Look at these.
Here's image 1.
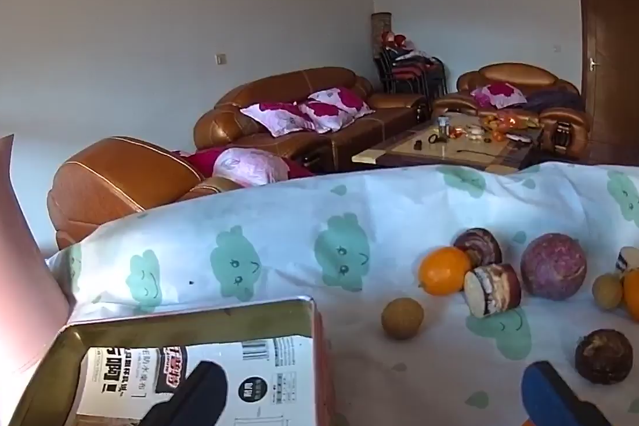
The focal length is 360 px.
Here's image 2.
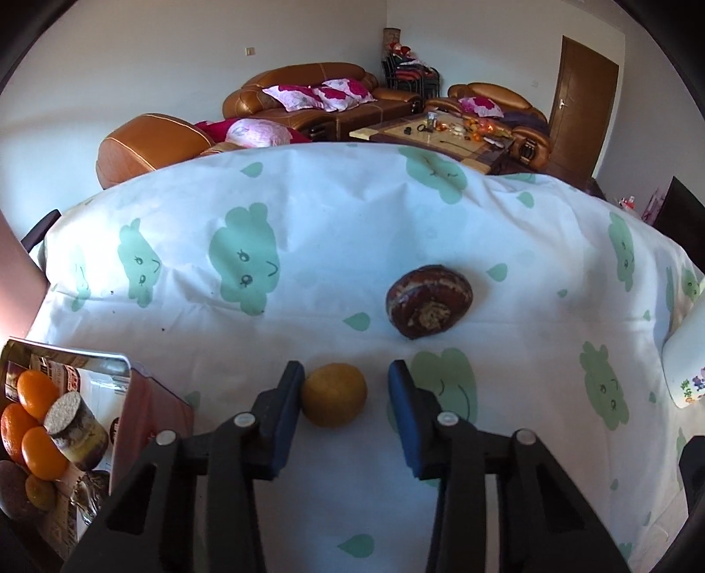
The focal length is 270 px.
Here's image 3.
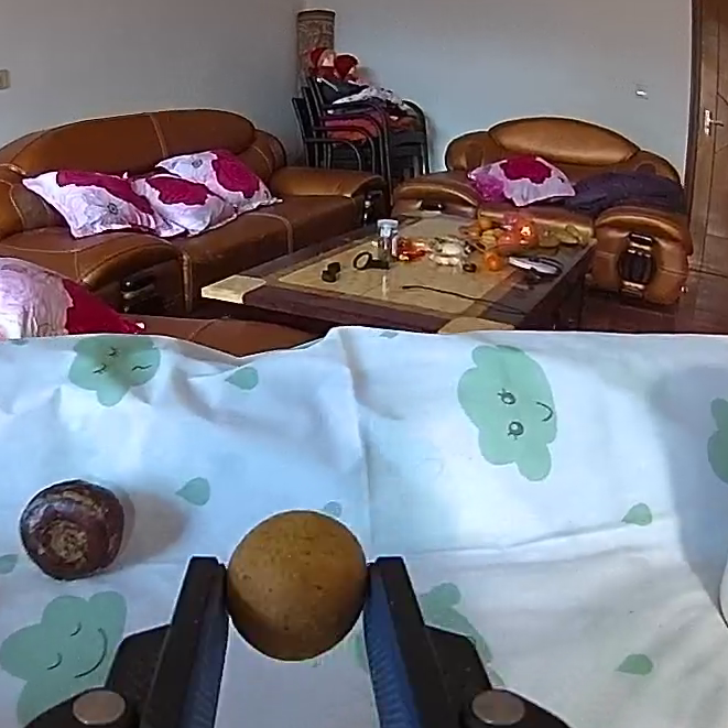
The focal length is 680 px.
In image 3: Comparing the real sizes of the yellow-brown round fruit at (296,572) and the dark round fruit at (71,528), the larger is the dark round fruit.
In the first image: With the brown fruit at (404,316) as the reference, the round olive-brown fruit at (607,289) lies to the right in the picture.
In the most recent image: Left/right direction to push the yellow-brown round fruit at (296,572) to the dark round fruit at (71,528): left.
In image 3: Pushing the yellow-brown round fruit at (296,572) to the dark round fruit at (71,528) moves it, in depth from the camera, farther
